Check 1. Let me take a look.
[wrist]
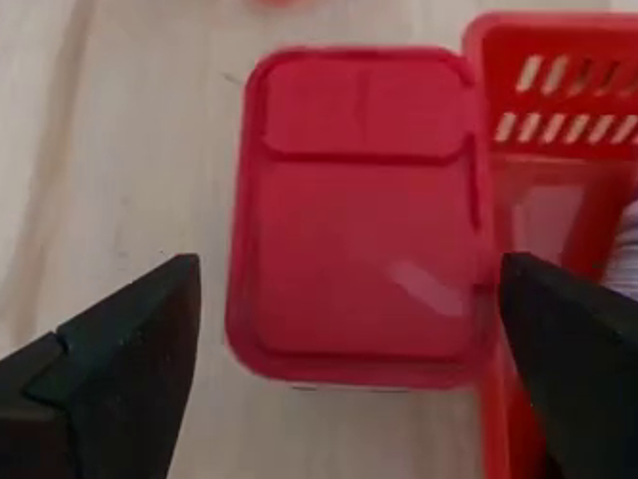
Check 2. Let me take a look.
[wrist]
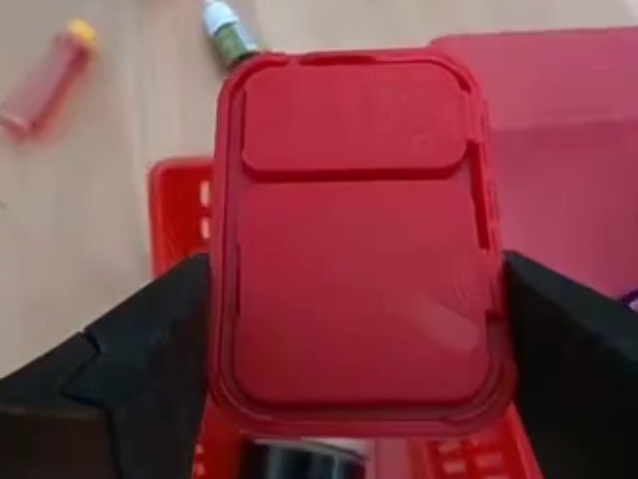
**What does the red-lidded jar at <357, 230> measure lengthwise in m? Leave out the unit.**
0.064

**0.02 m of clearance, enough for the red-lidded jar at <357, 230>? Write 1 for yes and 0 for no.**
0

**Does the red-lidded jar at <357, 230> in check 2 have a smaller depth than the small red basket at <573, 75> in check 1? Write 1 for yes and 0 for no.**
1

